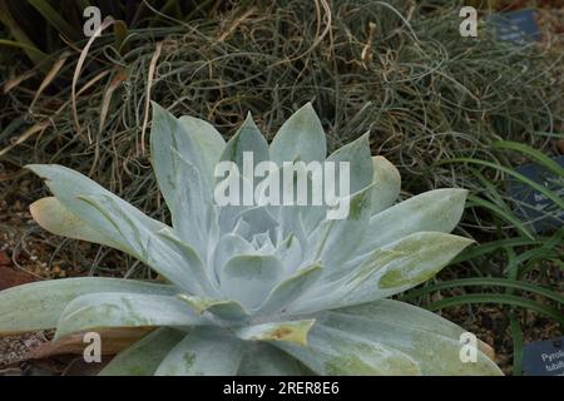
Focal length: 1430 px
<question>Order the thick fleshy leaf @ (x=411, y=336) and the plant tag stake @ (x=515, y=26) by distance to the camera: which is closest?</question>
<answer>The thick fleshy leaf.</answer>
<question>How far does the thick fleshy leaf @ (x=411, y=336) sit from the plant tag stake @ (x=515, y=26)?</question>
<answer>Roughly 0.966 m.</answer>
